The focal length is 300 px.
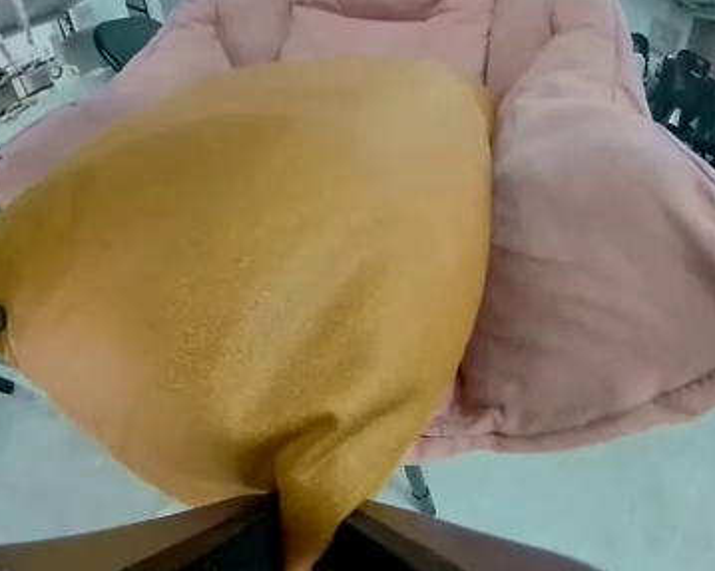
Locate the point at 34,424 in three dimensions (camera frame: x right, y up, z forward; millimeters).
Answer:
(-831, -327, 448)

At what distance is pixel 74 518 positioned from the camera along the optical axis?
0.36 metres

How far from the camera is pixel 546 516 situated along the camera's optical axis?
0.57 metres

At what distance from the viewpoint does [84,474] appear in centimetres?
42.6

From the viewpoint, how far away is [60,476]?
1.317 ft

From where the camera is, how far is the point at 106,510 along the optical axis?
400mm

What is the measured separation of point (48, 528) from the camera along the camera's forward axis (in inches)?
12.68

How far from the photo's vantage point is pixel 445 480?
1.887 feet

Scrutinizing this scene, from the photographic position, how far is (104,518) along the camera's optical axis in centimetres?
38.8

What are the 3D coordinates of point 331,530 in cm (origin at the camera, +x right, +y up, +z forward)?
(-0.6, -7.9, 7.7)

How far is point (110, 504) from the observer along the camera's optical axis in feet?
1.35
